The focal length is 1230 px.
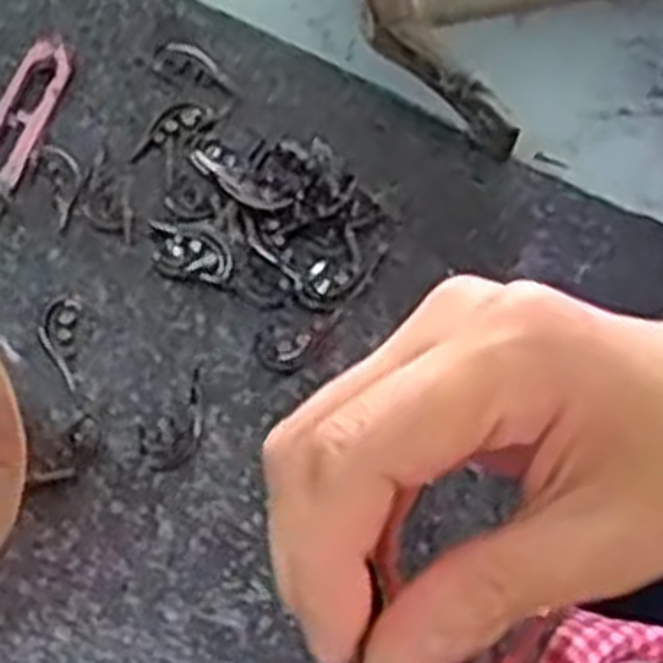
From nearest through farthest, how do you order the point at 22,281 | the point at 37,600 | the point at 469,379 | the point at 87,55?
the point at 469,379 < the point at 37,600 < the point at 22,281 < the point at 87,55

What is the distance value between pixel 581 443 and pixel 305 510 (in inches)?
2.13

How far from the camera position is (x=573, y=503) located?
0.241 meters

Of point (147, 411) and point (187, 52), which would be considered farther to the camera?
point (187, 52)

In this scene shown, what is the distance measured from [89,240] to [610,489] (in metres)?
0.289

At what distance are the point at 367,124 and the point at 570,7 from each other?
0.335 feet

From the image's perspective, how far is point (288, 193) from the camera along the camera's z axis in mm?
488

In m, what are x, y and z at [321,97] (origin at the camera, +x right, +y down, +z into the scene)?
(-0.005, -0.095, 0.515)

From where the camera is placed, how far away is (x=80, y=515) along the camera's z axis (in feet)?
1.415

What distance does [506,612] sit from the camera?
0.236 m

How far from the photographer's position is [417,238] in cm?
48.6

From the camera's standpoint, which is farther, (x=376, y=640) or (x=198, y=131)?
(x=198, y=131)

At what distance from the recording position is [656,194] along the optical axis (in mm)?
510

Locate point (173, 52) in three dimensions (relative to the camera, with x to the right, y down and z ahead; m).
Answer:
(-0.065, -0.113, 0.509)

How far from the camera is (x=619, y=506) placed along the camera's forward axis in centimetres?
24.3

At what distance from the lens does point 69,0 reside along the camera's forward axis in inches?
20.64

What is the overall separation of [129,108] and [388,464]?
1.056 feet

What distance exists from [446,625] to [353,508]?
0.032m

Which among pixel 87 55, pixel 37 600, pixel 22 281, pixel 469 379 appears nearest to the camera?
pixel 469 379

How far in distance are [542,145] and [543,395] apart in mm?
299

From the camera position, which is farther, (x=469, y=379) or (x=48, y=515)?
(x=48, y=515)

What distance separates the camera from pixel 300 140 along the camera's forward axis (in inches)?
19.64

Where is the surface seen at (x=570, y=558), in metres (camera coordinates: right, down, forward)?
(0.047, 0.044, 0.242)
